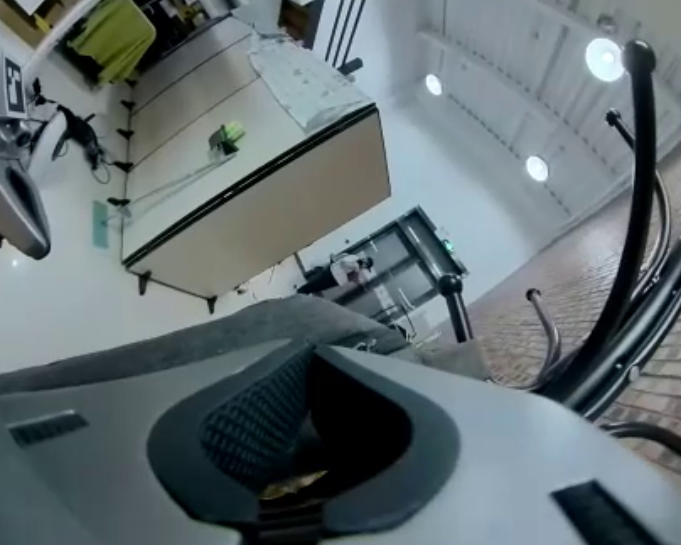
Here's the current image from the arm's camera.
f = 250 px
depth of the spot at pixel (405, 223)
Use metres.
5.080 m

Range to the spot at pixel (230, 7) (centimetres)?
195.6 cm

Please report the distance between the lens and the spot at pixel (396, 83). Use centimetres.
477.6 cm

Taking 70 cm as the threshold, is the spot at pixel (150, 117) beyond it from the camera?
yes

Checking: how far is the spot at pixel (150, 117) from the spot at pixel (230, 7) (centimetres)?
204.7 cm

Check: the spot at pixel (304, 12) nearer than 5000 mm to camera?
yes

